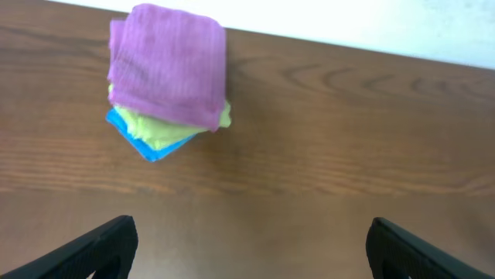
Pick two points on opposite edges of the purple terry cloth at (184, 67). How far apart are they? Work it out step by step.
Real size ≈ 14.3 cm
Edges: (115, 53), (225, 76)
Apparent size = √((225 - 115)² + (76 - 53)²) = 112 px
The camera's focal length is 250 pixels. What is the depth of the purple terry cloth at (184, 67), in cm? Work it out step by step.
Distance from the camera = focal length · real size / apparent size = 250 · 14.3 / 112 = 31.9 cm
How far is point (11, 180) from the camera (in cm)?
35.0
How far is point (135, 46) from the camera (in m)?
0.320
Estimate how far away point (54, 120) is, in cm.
39.1
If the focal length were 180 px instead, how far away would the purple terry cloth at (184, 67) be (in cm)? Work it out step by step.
Distance from the camera = focal length · real size / apparent size = 180 · 14.3 / 112 = 23.0 cm
